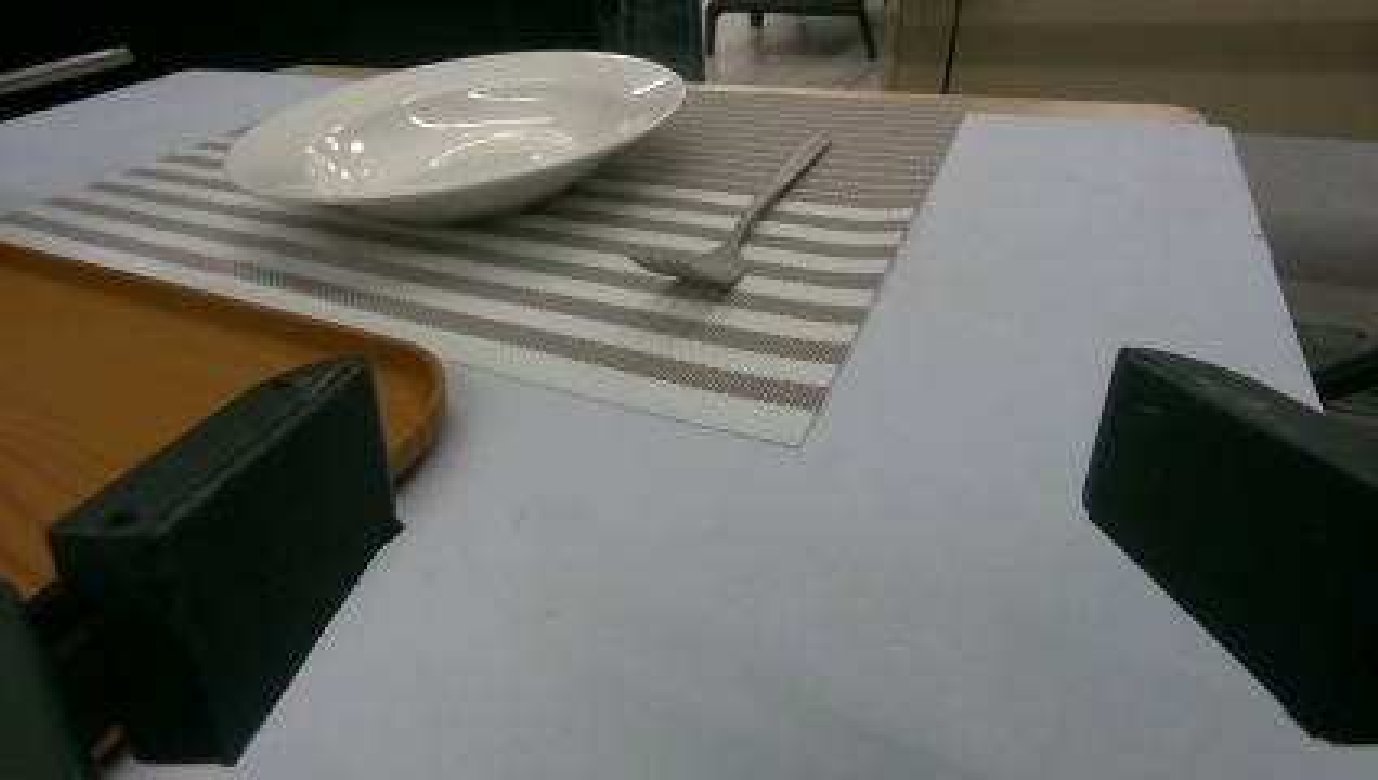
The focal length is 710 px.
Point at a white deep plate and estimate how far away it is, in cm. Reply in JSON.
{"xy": [446, 141], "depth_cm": 38.9}
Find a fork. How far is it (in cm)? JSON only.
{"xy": [716, 268], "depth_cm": 26.3}
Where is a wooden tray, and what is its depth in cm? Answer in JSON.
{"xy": [131, 349], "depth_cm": 24.9}
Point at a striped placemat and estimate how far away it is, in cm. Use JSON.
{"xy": [518, 294], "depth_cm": 26.6}
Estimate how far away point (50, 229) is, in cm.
35.7
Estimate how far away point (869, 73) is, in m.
2.936
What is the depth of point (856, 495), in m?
0.173
